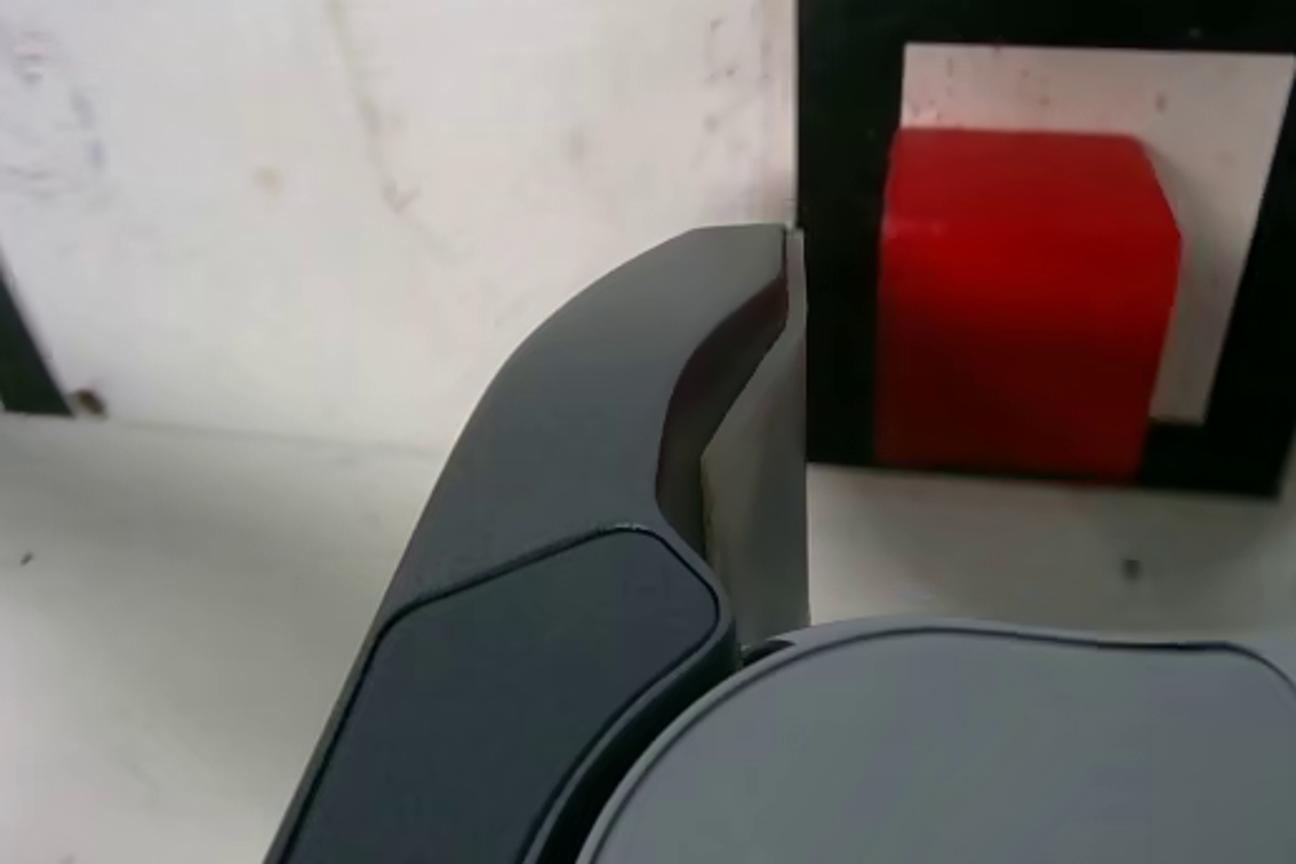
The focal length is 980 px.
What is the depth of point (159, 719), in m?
0.291
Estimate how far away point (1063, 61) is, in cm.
15.8
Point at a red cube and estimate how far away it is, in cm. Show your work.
Location: (1031, 244)
Edges: (877, 295), (1168, 310)
Size in pixels = √((1168 − 877)² + (310 − 295)²) = 291 px
True size ≈ 3.8 cm
Distance = focal length × true size ÷ size in pixels = 980 × 3.8 ÷ 291 = 12.8 cm
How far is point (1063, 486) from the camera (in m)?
0.202
